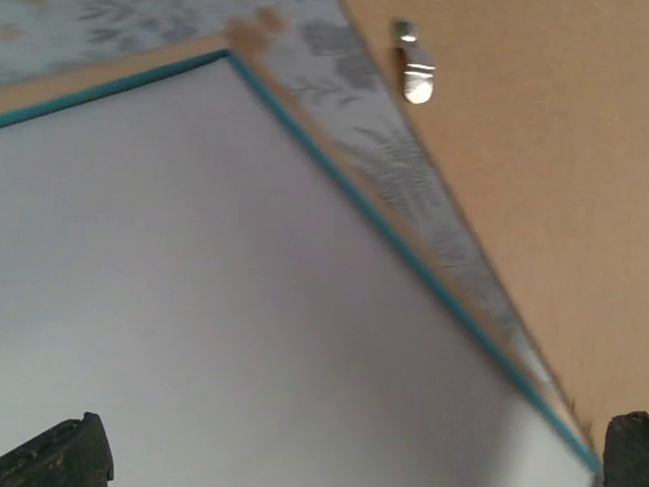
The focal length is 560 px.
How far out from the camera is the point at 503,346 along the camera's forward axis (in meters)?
0.42

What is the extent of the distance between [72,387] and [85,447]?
17.7 centimetres

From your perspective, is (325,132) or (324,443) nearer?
(324,443)

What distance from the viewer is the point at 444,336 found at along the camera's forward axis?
1.279ft

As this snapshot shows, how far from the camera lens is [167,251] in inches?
12.13

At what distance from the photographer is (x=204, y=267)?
0.32 m

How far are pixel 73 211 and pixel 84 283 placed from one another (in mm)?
41

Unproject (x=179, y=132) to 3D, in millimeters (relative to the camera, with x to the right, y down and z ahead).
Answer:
(-92, -70, 356)

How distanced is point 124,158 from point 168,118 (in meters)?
0.05

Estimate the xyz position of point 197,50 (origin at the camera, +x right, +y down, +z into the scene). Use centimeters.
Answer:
(-9.0, -13.6, 39.7)

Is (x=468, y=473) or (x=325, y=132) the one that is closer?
(x=468, y=473)

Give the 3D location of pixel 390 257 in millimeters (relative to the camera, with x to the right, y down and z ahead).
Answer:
(48, 10, 401)

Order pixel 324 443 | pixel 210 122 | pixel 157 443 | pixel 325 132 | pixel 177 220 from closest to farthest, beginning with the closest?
pixel 157 443 < pixel 324 443 < pixel 177 220 < pixel 210 122 < pixel 325 132

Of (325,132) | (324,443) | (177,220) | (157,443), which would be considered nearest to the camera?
(157,443)

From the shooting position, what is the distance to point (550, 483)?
1.218 feet

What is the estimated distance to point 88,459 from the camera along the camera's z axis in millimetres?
90

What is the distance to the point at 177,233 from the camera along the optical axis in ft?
1.04

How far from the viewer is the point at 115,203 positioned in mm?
306

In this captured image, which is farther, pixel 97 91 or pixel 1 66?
pixel 97 91

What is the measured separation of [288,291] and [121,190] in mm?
111

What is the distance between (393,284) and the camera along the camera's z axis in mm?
389

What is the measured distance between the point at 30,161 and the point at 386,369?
9.16 inches

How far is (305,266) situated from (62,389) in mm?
157
